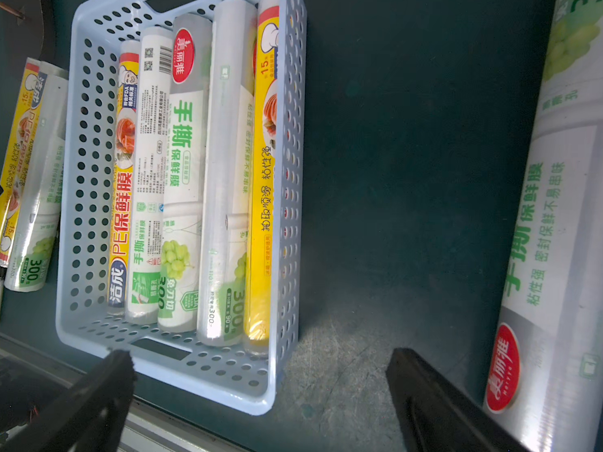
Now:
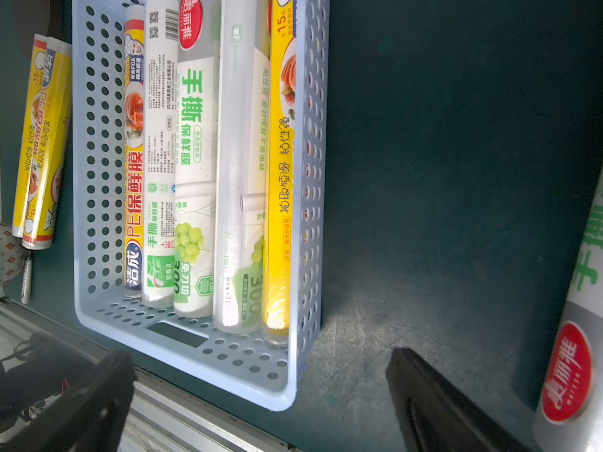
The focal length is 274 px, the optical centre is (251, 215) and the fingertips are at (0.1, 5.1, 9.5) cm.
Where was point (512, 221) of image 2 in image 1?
[458, 239]
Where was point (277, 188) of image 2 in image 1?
[259, 209]
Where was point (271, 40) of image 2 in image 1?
[255, 80]
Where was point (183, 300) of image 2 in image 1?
[167, 316]
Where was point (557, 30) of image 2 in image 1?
[484, 86]
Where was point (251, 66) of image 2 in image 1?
[237, 101]
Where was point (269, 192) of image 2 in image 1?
[252, 212]
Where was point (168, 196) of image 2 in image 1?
[156, 214]
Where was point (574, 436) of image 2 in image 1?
[510, 422]
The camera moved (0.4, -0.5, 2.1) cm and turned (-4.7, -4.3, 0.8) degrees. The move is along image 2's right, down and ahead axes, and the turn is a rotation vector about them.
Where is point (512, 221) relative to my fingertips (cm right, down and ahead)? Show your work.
Same point in image 1: (458, 239)
Lens distortion: small, but non-square pixels can throw off triangulation
Depth ≈ 18.1 cm
Right of the camera = (x − centre x) × depth / focal length = (512 − 251) × 18.1 / 274 = 17.2 cm
Down from the camera = (y − centre y) × depth / focal length = (221 − 215) × 18.1 / 274 = 0.4 cm
From the fingertips = (right, down, depth) − fingertips = (17.2, 0.4, 18.1) − (0.1, 5.1, 9.5) = (17.1, -4.7, 8.6) cm
Between the fingers? no
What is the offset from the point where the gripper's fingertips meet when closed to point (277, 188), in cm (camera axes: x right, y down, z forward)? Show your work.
Same point in image 1: (259, 209)
Lens distortion: small
Corrected for the turn = (259, 209) rotated by (4.7, 4.3, -0.8) degrees = (280, 186)
Disparity in x = 280 − 277 = 3 px, too small to triangulate
Depth ≈ 21.7 cm
Right of the camera ≈ 2.0 cm
Down from the camera ≈ -2.0 cm
From the fingertips = (right, down, depth) − fingertips = (2.0, -2.0, 21.7) − (0.1, 5.1, 9.5) = (1.9, -7.1, 12.2) cm
Between the fingers? no
